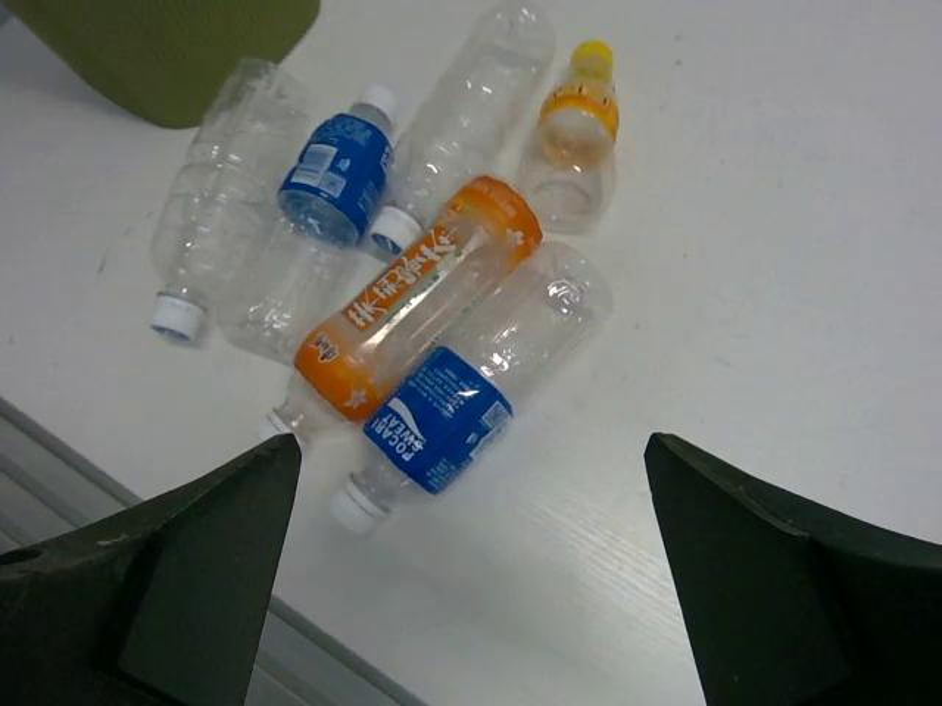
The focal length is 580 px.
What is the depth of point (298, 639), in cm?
34.3
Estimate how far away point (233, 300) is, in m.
0.416
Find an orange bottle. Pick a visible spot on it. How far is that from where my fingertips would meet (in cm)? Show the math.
Where the fingertips would meet: at (470, 448), depth ≈ 14.9 cm
Orange bottle: at (351, 361), depth ≈ 33.6 cm
Ahead = object depth - fingertip depth = 33.6 - 14.9 = 18.7 cm
Right of the fingertips ≈ -7.2 cm
Down from the fingertips ≈ -2.1 cm
Total distance = √(ahead² + right² + down²) = √(18.7² + (-7.2)² + (-2.1)²) = 20.1 cm
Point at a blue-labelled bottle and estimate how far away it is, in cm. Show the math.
Location: (511, 341)
Opposite edges: (343, 524), (586, 262)
Apparent span = √((586 - 343)² + (524 - 262)²) = 357 px
Physical span ≈ 23.6 cm
Distance = focal length × physical span / apparent span = 580 × 23.6 / 357 = 38.3 cm
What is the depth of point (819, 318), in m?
0.384
